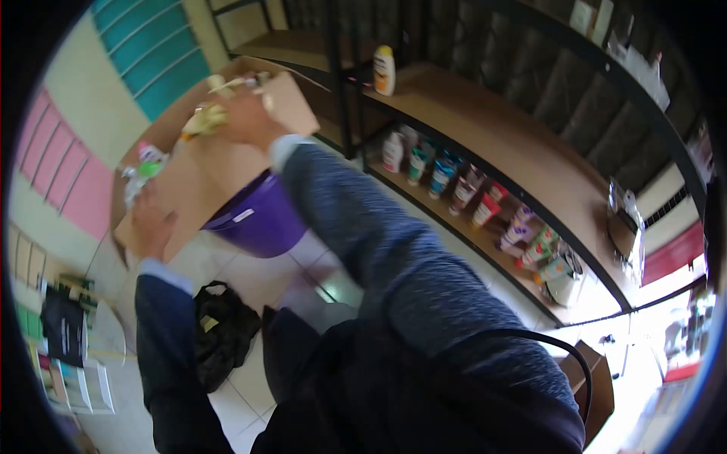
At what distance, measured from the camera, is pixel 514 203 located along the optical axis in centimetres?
78.6

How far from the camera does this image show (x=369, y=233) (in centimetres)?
20.7

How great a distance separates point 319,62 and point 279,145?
0.68 m

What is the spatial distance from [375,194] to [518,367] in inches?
7.97

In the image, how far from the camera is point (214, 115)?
279 mm

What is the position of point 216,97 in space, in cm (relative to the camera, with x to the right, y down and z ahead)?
(-24.5, -22.8, 27.5)

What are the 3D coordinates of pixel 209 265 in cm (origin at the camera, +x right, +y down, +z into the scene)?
(-71.4, 13.8, 89.2)

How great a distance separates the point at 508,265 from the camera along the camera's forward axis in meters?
0.80

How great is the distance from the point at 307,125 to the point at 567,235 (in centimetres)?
72.0

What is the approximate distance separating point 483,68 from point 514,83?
0.17 metres

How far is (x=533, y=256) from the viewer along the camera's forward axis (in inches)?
27.02

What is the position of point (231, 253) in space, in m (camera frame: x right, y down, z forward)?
(-0.601, 0.084, 0.924)

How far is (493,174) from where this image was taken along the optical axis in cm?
58.0

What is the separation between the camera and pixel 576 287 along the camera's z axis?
65.5 centimetres

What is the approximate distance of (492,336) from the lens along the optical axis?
14.2 cm

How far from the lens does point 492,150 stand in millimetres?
532

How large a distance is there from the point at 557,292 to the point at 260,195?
1056mm
